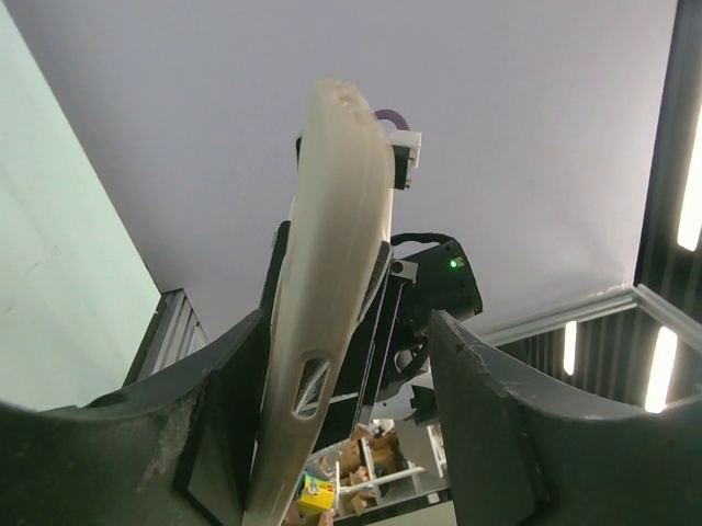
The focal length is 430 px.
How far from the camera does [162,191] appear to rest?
0.685 meters

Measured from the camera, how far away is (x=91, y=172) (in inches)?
22.14

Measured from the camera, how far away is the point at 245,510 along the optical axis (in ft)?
0.360

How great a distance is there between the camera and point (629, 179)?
821 millimetres

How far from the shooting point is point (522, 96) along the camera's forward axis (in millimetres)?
710

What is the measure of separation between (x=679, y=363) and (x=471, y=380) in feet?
9.499

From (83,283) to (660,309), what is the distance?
39.29 inches

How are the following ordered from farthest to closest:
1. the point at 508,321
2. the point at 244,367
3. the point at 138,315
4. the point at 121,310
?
the point at 508,321 → the point at 138,315 → the point at 121,310 → the point at 244,367

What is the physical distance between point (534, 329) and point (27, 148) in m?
0.909

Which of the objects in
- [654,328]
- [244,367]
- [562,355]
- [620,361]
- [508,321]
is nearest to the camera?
[244,367]

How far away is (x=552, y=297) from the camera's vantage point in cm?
92.7

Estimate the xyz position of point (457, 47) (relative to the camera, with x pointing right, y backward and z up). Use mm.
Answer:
(159, -658, 338)

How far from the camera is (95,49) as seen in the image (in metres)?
0.578

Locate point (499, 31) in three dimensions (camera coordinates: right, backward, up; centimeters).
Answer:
(22.4, -65.7, 36.4)

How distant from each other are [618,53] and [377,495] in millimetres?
4128

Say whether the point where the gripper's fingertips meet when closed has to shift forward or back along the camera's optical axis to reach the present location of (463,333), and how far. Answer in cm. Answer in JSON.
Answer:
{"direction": "back", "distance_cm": 3.4}

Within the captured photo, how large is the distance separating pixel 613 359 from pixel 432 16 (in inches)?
118.98

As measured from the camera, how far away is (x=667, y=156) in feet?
6.970

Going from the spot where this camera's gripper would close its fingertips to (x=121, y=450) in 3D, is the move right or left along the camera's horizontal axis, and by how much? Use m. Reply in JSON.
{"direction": "left", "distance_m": 0.027}

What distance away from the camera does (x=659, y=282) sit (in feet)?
7.683

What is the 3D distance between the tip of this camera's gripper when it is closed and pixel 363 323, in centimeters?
6.8

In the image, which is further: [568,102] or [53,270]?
[568,102]

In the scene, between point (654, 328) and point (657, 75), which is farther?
point (654, 328)

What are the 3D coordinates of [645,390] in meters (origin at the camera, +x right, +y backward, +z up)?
(1.839, -2.682, -0.788)

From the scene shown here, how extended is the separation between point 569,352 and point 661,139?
1.914m

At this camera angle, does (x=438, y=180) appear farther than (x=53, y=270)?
Yes

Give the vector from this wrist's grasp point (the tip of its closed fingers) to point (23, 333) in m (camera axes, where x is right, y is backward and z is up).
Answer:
(-0.290, -0.224, -0.042)
